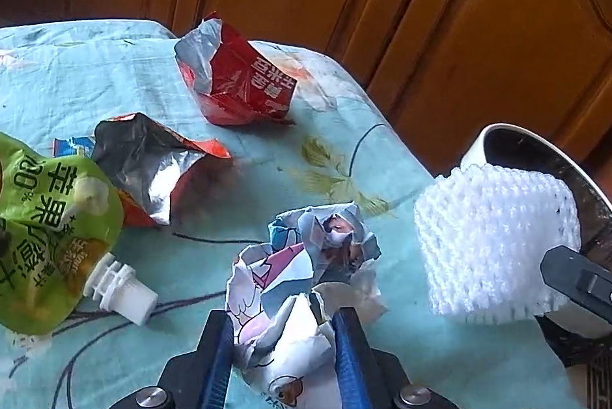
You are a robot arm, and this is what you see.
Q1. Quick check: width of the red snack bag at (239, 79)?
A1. approx. 4.7 cm

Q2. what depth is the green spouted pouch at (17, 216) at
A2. approx. 13.0 cm

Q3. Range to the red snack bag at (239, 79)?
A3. approx. 20.5 cm

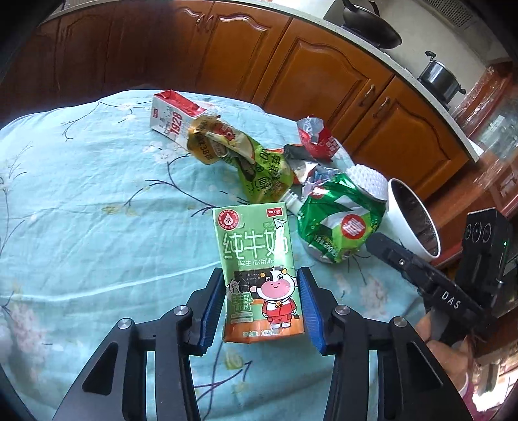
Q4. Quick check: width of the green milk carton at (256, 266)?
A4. approx. 3.9 cm

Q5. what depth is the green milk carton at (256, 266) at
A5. approx. 10.7 cm

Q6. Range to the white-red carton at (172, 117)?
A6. approx. 20.2 cm

